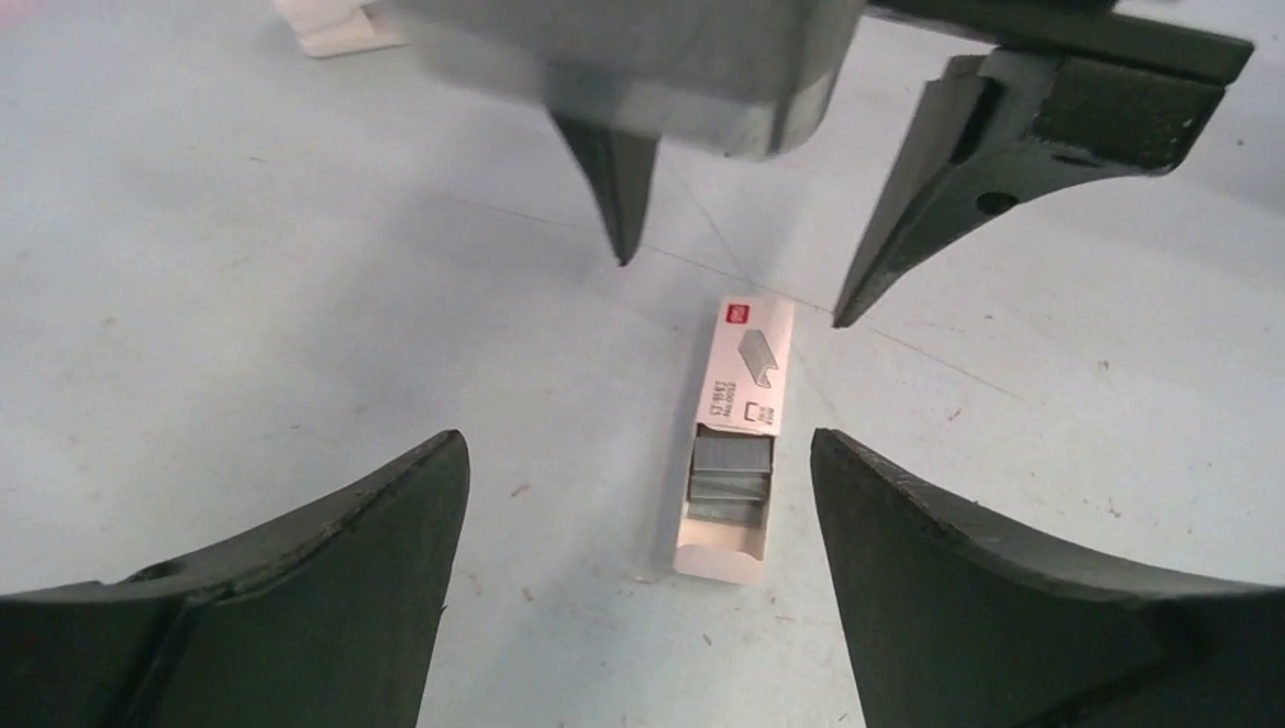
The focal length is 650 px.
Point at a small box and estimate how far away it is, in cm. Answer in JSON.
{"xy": [720, 552], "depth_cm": 20.6}
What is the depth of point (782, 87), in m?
0.048
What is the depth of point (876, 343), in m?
0.260
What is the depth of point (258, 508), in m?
0.245
